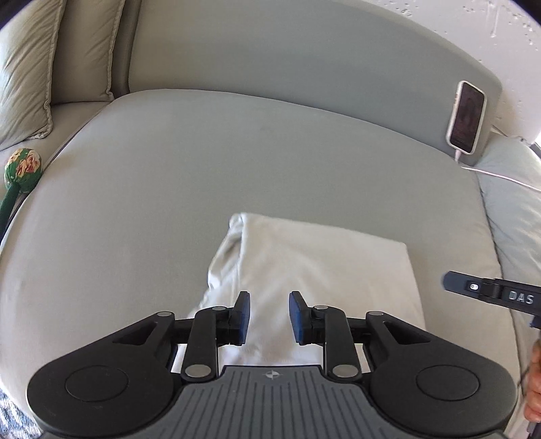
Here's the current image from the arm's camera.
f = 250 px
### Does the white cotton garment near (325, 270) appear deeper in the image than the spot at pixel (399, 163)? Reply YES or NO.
NO

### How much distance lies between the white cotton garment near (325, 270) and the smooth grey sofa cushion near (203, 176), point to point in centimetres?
about 18.1 cm

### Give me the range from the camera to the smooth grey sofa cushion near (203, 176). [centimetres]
about 29.2 cm

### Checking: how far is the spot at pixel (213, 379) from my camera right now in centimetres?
about 5.8 cm

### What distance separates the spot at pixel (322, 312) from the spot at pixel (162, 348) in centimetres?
about 6.4 cm

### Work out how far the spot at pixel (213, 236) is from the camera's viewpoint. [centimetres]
about 24.7 cm

